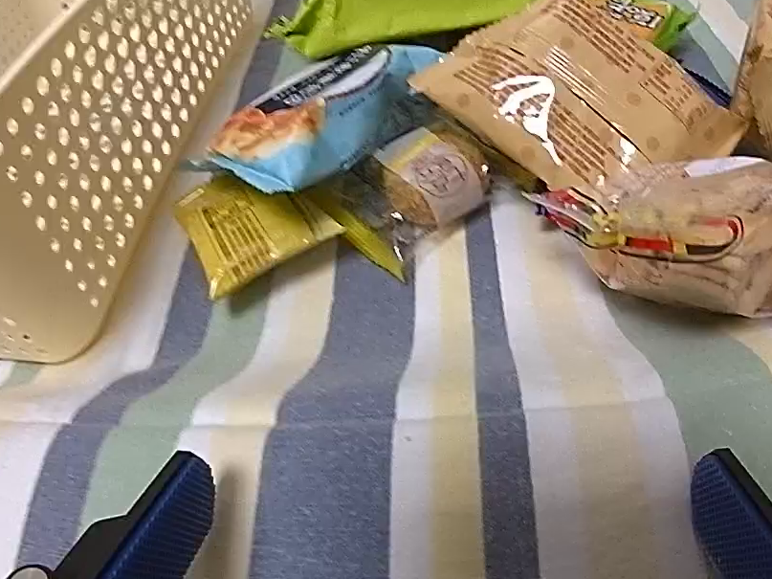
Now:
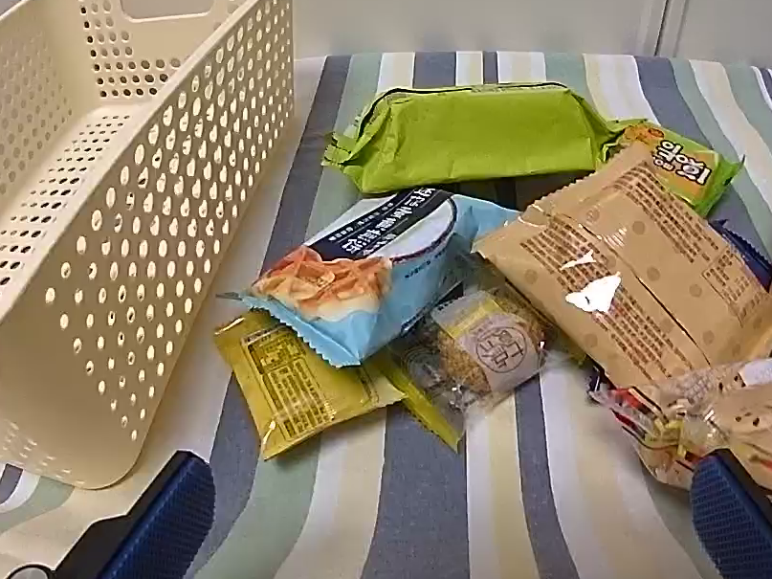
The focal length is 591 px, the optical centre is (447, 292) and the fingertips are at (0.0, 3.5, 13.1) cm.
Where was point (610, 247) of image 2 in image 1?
[540, 64]
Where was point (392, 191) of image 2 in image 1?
[335, 53]
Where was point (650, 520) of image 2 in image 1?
[607, 331]
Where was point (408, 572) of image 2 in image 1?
[337, 380]
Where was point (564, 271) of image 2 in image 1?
[495, 90]
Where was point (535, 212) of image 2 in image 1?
[467, 47]
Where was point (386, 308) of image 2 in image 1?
[321, 142]
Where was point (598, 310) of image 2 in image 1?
[534, 126]
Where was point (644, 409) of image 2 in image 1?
[582, 206]
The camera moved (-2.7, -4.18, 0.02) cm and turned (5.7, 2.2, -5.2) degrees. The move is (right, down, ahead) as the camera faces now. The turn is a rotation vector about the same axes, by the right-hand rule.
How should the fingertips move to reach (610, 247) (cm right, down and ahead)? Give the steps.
Same point in image 1: (540, 64)
Lens distortion: too large to triangulate
Depth ≈ 20.6 cm
Right of the camera = (x - centre x) × depth / focal length = (610 - 447) × 20.6 / 591 = 5.7 cm
Down from the camera = (y - centre y) × depth / focal length = (247 - 292) × 20.6 / 591 = -1.6 cm
From the fingertips = (right, down, depth) - fingertips = (5.7, -1.6, 20.6) - (0.0, 3.5, 13.1) = (5.7, -5.1, 7.5) cm
Would the fingertips close on that exact spot? no
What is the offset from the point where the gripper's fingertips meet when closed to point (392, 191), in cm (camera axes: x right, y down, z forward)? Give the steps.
Same point in image 1: (335, 53)
Lens distortion: too large to triangulate
Depth ≈ 25.1 cm
Right of the camera = (x - centre x) × depth / focal length = (392 - 447) × 25.1 / 591 = -2.3 cm
Down from the camera = (y - centre y) × depth / focal length = (191 - 292) × 25.1 / 591 = -4.3 cm
From the fingertips = (right, down, depth) - fingertips = (-2.3, -4.3, 25.1) - (0.0, 3.5, 13.1) = (-2.3, -7.8, 12.0) cm
Would the fingertips close on that exact spot? no
